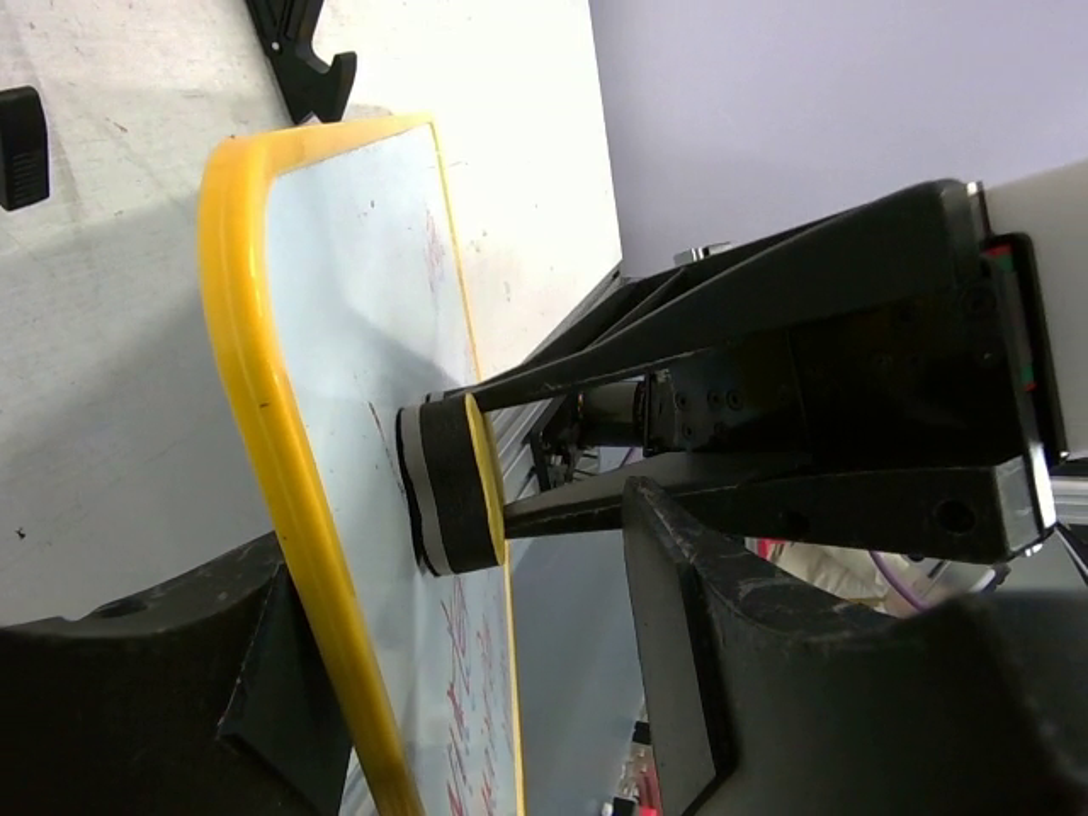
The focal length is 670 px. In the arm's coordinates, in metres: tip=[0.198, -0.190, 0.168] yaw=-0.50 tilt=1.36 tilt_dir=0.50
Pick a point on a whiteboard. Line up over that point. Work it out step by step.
Whiteboard: pixel (366, 306)
Going straight down, the gripper lands at: (58, 482)
Error right in the image ≈ -0.031 m, after correcting for the viewing angle (in raw pixels, the point is right of the landing spot)
Error up in the image ≈ 0.036 m
Image right, in the arm's axes = (cos(yaw), sin(yaw)) = (cos(-0.50), sin(-0.50)) = (0.878, -0.479)
Image up, in the arm's axes = (-sin(yaw), cos(yaw)) = (0.479, 0.878)
Move = error right × image right + error up × image up = -0.031 × (0.878, -0.479) + 0.036 × (0.479, 0.878) = (-0.010, 0.046) m
New position = tip + move = (0.198, -0.190) + (-0.010, 0.046) = (0.188, -0.144) m
Distance to move = √((-0.010)² + 0.046²) = 0.047 m
Lined up before moving (within 0.02 m)? 0.047 ≥ 0.02, so no
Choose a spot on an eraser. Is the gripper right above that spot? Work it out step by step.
Eraser: pixel (451, 485)
Going straight down, the gripper lands at: (58, 482)
Error right in the image ≈ -0.008 m, after correcting for the viewing angle (in raw pixels, the point is right of the landing spot)
Error up in the image ≈ 0.002 m
Image right, in the arm's axes = (cos(yaw), sin(yaw)) = (cos(-0.50), sin(-0.50)) = (0.878, -0.479)
Image up, in the arm's axes = (-sin(yaw), cos(yaw)) = (0.479, 0.878)
Move = error right × image right + error up × image up = -0.008 × (0.878, -0.479) + 0.002 × (0.479, 0.878) = (-0.006, 0.006) m
New position = tip + move = (0.198, -0.190) + (-0.006, 0.006) = (0.192, -0.184) m
Distance to move = √((-0.006)² + 0.006²) = 0.008 m
Lined up (within 0.02 m)? 0.008 < 0.02, so yes
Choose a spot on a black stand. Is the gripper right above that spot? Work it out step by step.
Black stand: pixel (306, 68)
Going straight down, the gripper lands at: (58, 482)
Error right in the image ≈ 0.076 m
Error up in the image ≈ 0.176 m
Image right, in the arm's axes = (cos(yaw), sin(yaw)) = (cos(-0.50), sin(-0.50)) = (0.878, -0.479)
Image up, in the arm's axes = (-sin(yaw), cos(yaw)) = (0.479, 0.878)
Move = error right × image right + error up × image up = 0.076 × (0.878, -0.479) + 0.176 × (0.479, 0.878) = (0.151, 0.118) m
New position = tip + move = (0.198, -0.190) + (0.151, 0.118) = (0.349, -0.072) m
Distance to move = √(0.151² + 0.118²) = 0.192 m
Lined up (within 0.02 m)? 0.192 ≥ 0.02, so no
